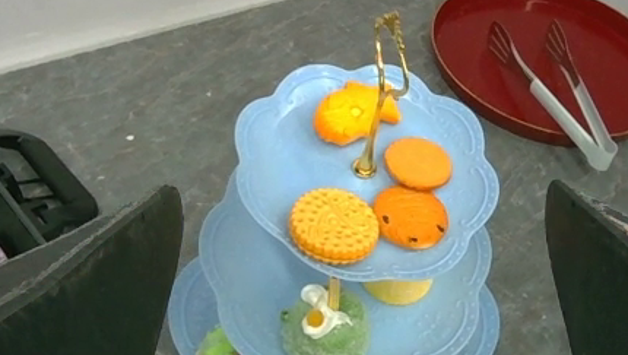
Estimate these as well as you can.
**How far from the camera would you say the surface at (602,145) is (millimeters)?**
633 mm

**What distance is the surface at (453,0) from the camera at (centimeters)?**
79.9 cm

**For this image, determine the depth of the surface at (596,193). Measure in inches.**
25.1 in

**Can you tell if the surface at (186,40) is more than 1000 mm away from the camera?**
no

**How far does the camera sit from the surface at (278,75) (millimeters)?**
724 mm

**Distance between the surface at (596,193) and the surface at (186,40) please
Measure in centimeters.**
49.5 cm

